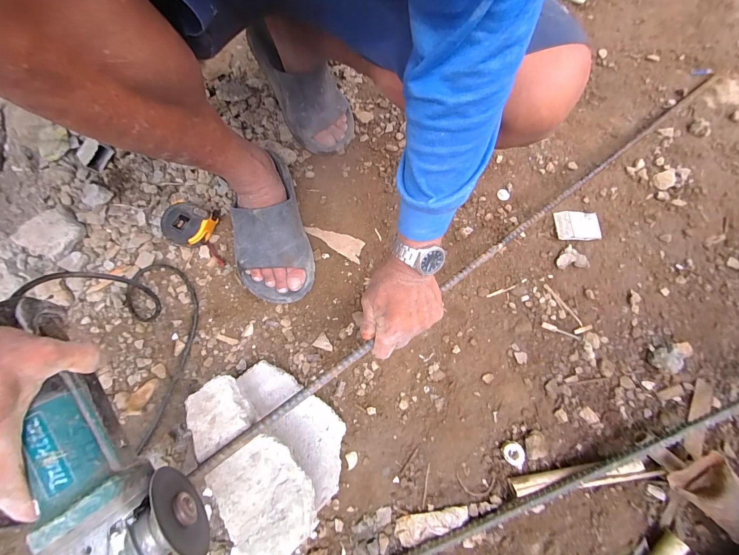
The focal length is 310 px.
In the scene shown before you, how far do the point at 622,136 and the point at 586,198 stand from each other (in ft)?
0.559

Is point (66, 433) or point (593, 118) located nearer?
point (66, 433)

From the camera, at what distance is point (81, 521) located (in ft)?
0.782

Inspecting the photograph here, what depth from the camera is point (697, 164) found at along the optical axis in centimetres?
59.8

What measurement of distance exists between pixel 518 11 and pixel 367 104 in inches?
18.18

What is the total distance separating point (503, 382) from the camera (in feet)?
1.464

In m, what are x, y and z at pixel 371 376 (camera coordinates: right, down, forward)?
(0.003, 0.144, 0.458)

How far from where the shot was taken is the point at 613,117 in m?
0.633

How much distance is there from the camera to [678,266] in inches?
20.15

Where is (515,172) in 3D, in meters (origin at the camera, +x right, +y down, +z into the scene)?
(0.271, -0.194, 0.584)

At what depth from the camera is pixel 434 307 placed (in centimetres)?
38.0

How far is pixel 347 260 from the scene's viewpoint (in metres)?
0.524

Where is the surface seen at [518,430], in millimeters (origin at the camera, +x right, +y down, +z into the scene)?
(204, 209, 428)

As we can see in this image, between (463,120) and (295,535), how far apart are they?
42.7 centimetres

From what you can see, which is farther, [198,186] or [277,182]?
[198,186]

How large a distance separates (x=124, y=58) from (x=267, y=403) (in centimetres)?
38.6

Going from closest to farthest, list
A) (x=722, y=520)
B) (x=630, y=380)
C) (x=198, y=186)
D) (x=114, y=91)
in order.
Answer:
(x=114, y=91), (x=722, y=520), (x=630, y=380), (x=198, y=186)

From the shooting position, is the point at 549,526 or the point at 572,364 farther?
the point at 572,364

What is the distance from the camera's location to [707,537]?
1.301 feet

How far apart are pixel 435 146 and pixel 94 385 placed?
0.382 metres

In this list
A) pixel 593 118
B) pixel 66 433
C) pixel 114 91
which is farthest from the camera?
pixel 593 118

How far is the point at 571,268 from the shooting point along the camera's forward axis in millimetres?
520

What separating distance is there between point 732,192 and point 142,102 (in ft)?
2.990
